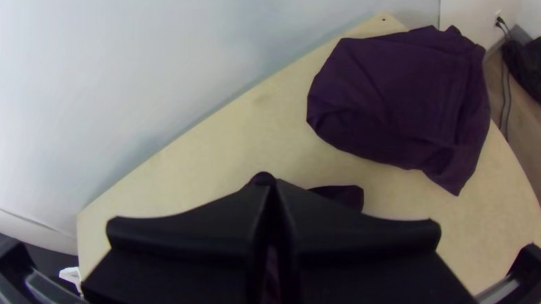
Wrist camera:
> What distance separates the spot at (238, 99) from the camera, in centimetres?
47.3 centimetres.
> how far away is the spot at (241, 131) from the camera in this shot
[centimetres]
44.0 centimetres.
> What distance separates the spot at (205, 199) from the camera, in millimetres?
428 millimetres.
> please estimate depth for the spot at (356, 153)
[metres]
0.322 metres.
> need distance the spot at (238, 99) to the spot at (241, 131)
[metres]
0.077 metres.
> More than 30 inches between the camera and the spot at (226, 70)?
No.
